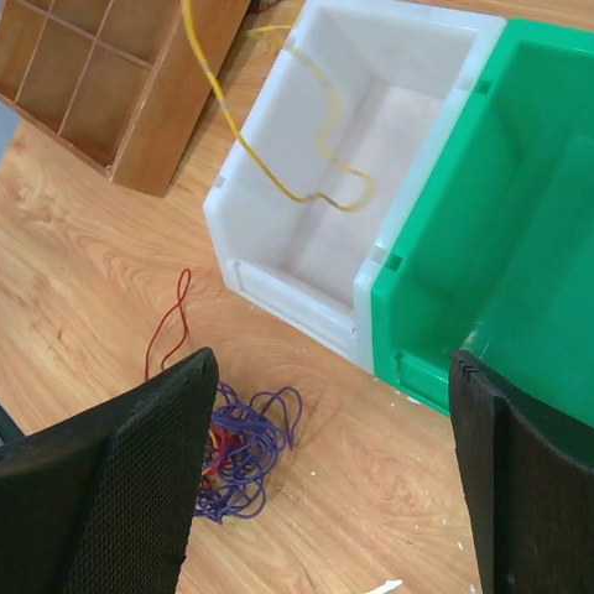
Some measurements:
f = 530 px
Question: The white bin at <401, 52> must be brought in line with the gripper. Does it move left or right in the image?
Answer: left

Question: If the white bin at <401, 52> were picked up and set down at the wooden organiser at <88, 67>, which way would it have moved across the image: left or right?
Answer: left

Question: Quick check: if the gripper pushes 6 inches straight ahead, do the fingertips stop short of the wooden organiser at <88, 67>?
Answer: yep

